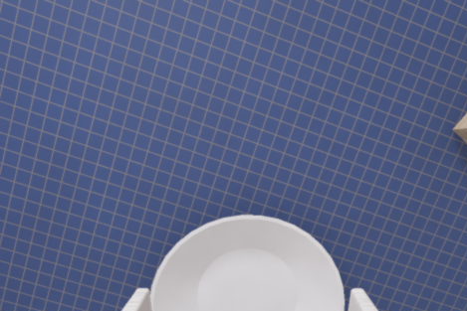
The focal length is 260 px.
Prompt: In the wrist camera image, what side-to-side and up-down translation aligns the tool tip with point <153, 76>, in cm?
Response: left: 7.6cm, up: 11.1cm

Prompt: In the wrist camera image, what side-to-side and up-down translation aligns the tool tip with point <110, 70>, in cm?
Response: left: 11.0cm, up: 11.5cm

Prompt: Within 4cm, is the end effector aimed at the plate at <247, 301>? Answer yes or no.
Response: no

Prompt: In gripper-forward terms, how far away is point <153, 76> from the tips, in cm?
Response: 12.7cm

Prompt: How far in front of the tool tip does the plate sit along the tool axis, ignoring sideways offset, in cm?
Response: 9.5cm

